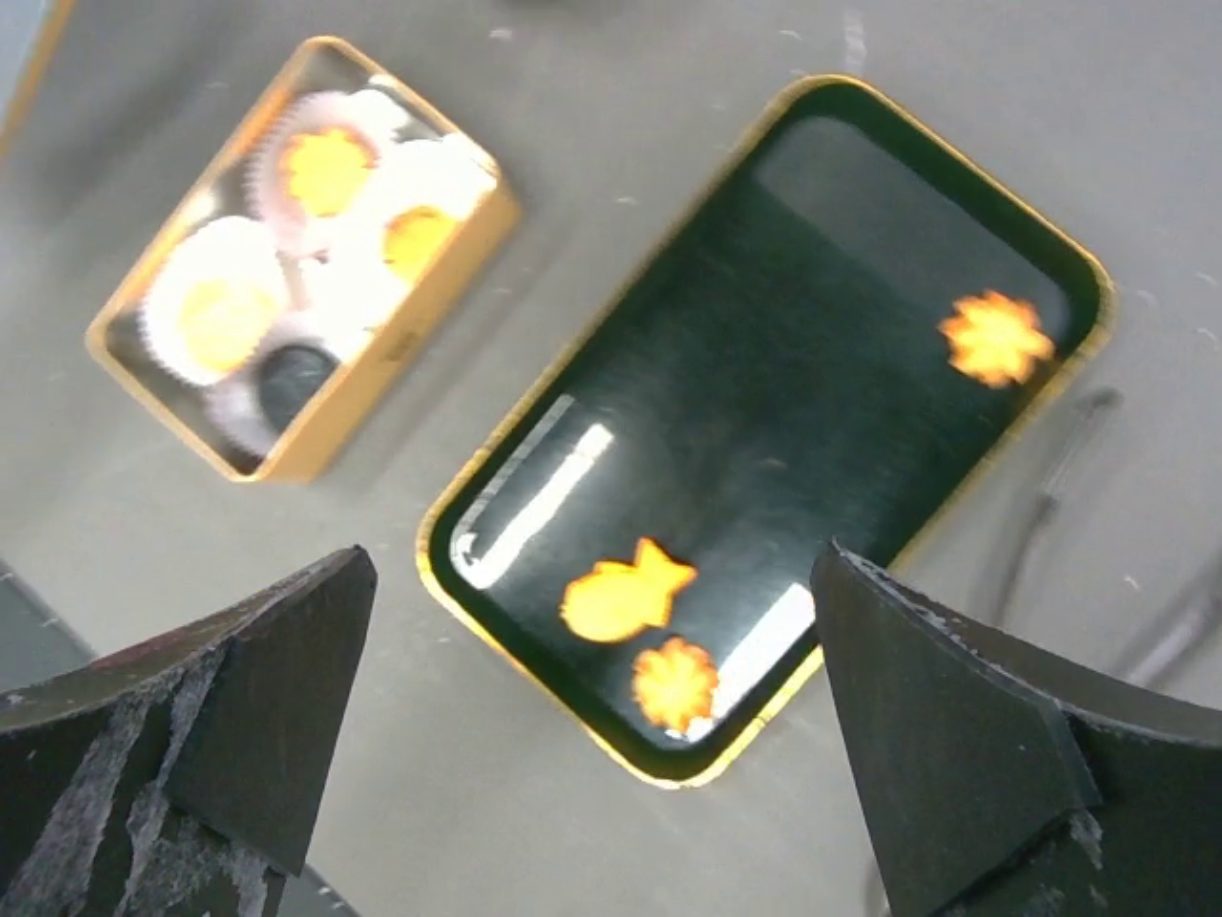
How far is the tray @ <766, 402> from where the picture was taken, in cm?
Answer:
36.6 centimeters.
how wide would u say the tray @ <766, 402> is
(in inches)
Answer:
7.3 inches.
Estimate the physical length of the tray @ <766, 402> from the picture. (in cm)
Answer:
31.6 centimeters.
